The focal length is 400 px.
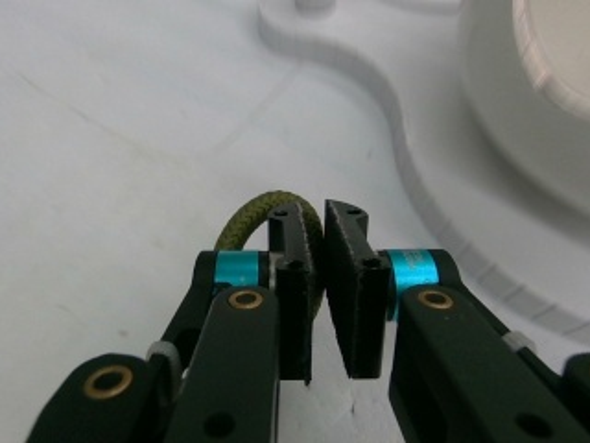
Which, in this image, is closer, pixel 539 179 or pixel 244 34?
pixel 539 179

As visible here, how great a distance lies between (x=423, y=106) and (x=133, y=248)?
0.128 metres

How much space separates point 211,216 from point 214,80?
7.7 centimetres

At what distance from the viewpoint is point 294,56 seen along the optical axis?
0.198 meters

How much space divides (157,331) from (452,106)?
0.142m

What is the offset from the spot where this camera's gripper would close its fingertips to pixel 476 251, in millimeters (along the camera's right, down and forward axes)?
(58, 4, 25)

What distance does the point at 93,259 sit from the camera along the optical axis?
0.151 metres

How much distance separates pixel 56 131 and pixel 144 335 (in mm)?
112

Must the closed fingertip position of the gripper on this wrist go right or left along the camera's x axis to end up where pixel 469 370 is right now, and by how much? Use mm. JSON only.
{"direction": "right", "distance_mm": 20}

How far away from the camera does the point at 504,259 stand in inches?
5.31

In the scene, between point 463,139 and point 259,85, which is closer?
point 463,139

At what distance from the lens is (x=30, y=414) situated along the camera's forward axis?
0.412ft

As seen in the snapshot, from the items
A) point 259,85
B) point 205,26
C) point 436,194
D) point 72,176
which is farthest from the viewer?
point 205,26

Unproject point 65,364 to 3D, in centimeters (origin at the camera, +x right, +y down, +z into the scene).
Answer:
(-7.9, 4.9, 13.3)

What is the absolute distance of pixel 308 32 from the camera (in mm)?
190

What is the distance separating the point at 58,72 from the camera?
0.202 m

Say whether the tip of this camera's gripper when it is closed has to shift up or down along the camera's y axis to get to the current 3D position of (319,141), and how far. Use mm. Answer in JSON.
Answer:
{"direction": "up", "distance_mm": 41}

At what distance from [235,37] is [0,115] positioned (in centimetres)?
12.4

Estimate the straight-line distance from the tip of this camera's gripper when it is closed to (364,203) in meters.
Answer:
0.055

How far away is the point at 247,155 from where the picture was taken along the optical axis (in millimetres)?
173

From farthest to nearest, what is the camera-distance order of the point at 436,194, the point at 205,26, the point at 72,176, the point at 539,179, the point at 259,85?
the point at 205,26, the point at 259,85, the point at 72,176, the point at 436,194, the point at 539,179

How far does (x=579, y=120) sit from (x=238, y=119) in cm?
13.0

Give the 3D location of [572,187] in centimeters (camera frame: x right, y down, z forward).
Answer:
(7.5, -0.9, 11.2)

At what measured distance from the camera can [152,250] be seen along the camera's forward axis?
0.153m

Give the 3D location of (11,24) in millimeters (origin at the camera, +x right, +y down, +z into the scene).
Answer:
(-165, -115, 223)

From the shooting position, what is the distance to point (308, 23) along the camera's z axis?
0.194 m

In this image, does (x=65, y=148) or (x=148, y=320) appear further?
(x=65, y=148)
